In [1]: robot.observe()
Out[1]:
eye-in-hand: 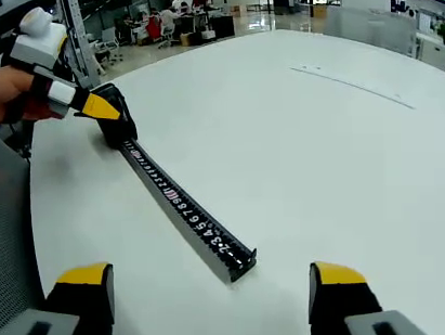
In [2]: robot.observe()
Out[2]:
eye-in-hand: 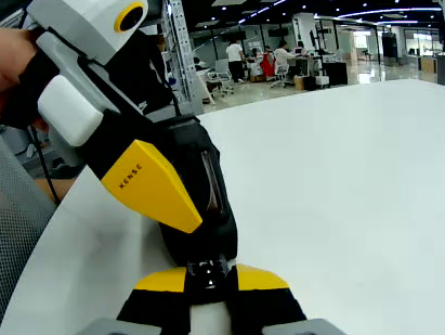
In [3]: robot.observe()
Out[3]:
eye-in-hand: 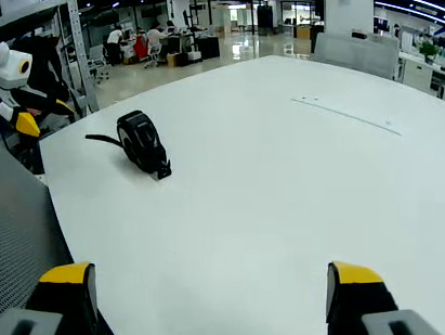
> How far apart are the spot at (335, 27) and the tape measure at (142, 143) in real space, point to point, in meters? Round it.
6.42
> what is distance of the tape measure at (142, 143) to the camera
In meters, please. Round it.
0.32
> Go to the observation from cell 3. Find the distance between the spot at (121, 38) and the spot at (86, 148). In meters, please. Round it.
5.79
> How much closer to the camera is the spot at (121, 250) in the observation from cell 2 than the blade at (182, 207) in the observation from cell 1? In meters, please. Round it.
0.04
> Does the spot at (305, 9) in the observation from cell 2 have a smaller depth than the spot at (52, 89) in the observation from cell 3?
No
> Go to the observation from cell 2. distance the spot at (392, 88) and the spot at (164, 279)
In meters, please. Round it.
0.74
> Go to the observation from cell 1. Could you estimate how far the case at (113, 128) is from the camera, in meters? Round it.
0.29
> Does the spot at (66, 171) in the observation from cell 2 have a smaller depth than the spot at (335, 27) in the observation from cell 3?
Yes
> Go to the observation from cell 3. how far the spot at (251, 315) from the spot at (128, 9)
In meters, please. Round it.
6.76
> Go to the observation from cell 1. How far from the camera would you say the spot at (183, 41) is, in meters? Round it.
4.23
